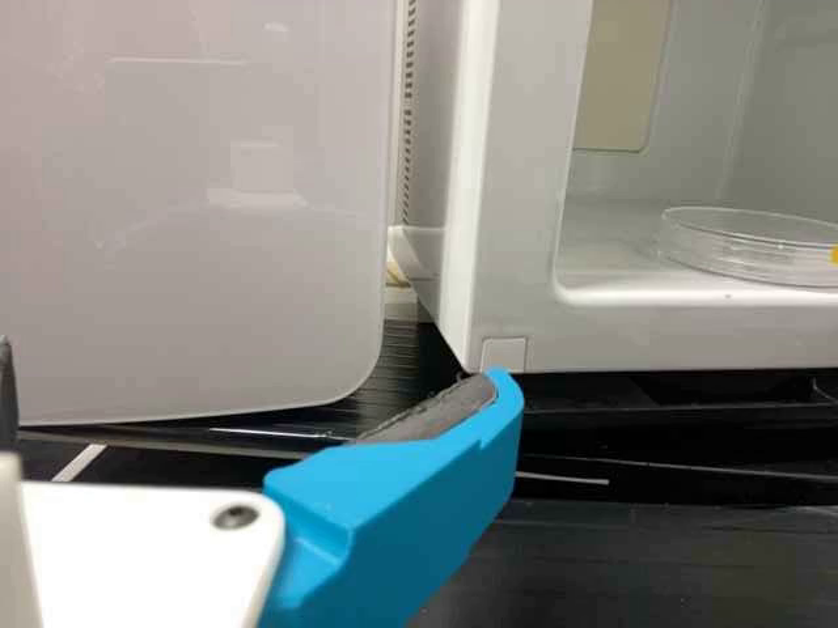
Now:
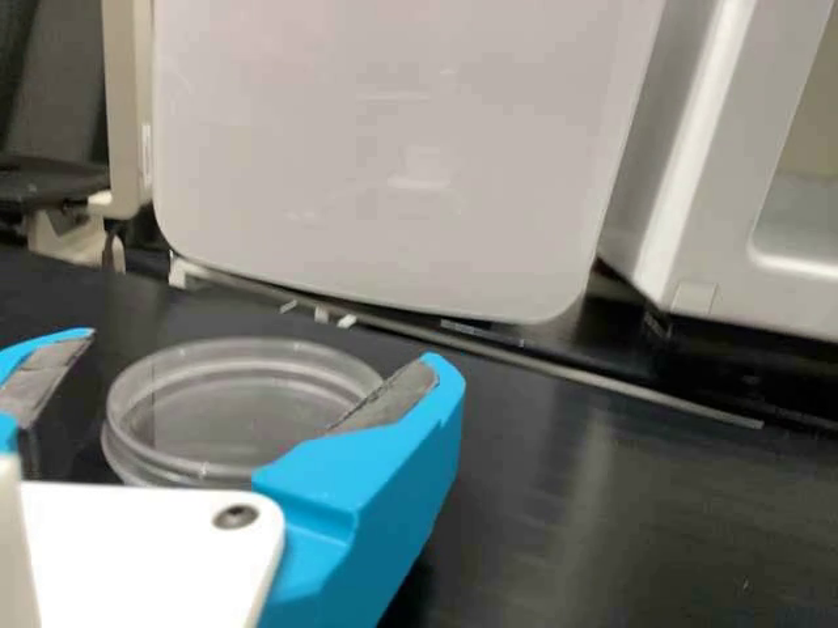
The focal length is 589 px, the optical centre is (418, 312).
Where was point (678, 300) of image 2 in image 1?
[487, 361]
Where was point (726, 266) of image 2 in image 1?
[532, 311]
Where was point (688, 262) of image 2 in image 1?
[488, 314]
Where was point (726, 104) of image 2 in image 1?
[492, 116]
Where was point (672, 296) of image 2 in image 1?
[478, 355]
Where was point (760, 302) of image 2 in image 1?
[578, 346]
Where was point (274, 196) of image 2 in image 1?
out of view
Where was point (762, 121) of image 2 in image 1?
[540, 132]
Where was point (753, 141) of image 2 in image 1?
[534, 159]
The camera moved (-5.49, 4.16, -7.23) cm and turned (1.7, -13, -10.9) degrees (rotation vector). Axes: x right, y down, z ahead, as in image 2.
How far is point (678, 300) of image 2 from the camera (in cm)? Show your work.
In image 1: (487, 361)
Lens distortion: small
With the camera's turn undone = (487, 361) rotated by (-1.7, 13, 10.9) degrees = (615, 408)
Parallax in y = 408 - 300 = 108 px
Pixels from centre = 408 - 312 = 96 px
Depth = (focal length * move down - pixels from centre * move ahead) / parallax = (589 * 4.16 - 96 * (-7.23)) / 108 = (2450.24 - (-694.08)) / 108 = 3144.32 / 108 = 29.1 cm
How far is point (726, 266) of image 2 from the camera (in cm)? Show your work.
In image 1: (532, 311)
Lens distortion: small
With the camera's turn undone = (532, 311) rotated by (-1.7, 13, 10.9) degrees = (675, 366)
Parallax in y = 366 - 266 = 100 px
Pixels from centre = 366 - 312 = 54 px
Depth = (focal length * move down - pixels from centre * move ahead) / parallax = (589 * 4.16 - 54 * (-7.23)) / 100 = (2450.24 - (-390.42)) / 100 = 2840.66 / 100 = 28.4 cm
